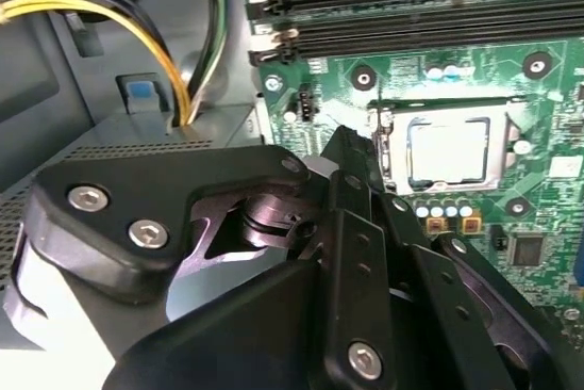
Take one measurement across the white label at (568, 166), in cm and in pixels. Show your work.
Physical size ≈ 1.4 cm
Edge pixels: (550, 166), (581, 166)
Size in the image = 581 - 550 = 31 px
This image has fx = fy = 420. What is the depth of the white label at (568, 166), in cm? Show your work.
Distance = focal length · physical size / size in the image = 420 · 1.4 / 31 = 19.0 cm
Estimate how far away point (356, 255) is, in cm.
8.8
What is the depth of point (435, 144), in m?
0.20
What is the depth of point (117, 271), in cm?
6.7
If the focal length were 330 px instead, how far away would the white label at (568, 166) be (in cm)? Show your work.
Distance = focal length · physical size / size in the image = 330 · 1.4 / 31 = 14.9 cm
